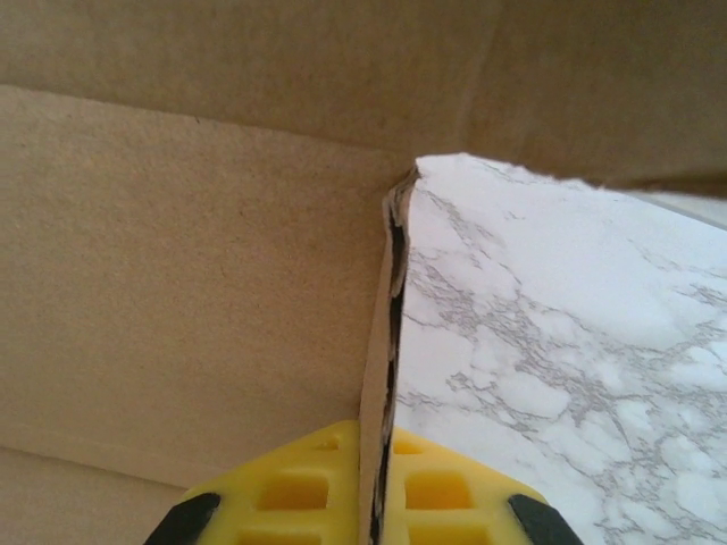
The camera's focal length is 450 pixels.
What's the camera depth reading for point column 487, row 190? I need it in cm. Reply in plain English.
It's about 33.3 cm away.
What's the distance to point column 616, row 329 from the camera position? I need it in cm. Reply in plain English.
Roughly 27.4 cm from the viewpoint.
Identify whichever of point column 476, row 457 and point column 685, row 328 lies farther from the camera. Reply in plain English.
That would be point column 685, row 328.
Is point column 285, row 484 less than 10 cm away from where the picture was taken?
Yep
